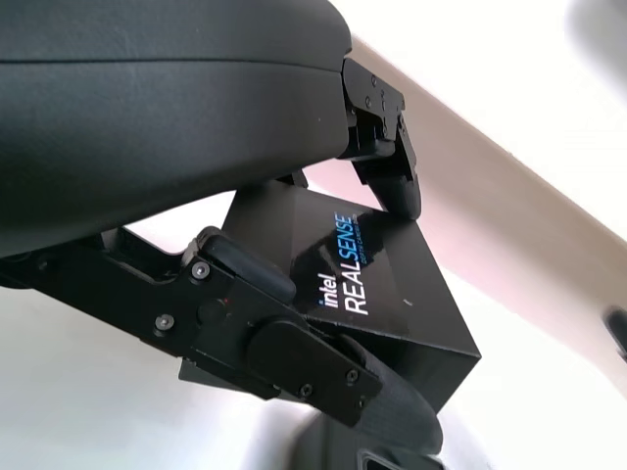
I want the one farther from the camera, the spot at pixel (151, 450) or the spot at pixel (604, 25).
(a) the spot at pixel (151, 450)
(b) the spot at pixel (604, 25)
(b) the spot at pixel (604, 25)
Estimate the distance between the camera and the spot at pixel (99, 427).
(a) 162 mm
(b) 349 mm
(a) 162 mm
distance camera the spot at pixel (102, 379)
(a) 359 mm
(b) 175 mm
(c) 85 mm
(b) 175 mm
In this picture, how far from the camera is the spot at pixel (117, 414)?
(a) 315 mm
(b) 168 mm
(b) 168 mm
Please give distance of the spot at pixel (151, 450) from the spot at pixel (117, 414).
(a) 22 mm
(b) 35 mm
(a) 22 mm
